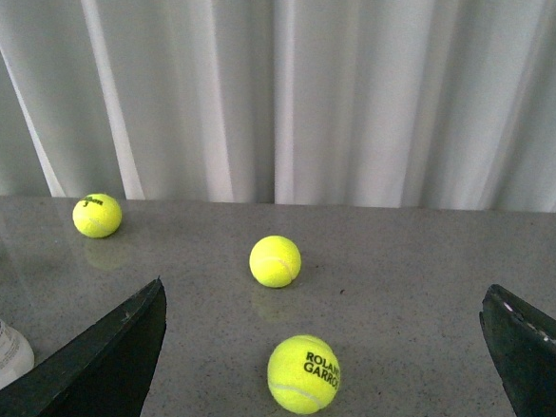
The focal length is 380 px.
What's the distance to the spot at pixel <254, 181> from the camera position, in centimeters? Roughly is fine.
Roughly 71cm

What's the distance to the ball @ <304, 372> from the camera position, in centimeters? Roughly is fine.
Roughly 32cm

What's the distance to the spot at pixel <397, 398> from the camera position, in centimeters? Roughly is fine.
Roughly 37cm

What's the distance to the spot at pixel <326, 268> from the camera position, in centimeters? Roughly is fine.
Roughly 54cm

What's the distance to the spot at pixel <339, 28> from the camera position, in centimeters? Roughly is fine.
Roughly 57cm

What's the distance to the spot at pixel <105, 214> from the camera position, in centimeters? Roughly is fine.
Roughly 58cm

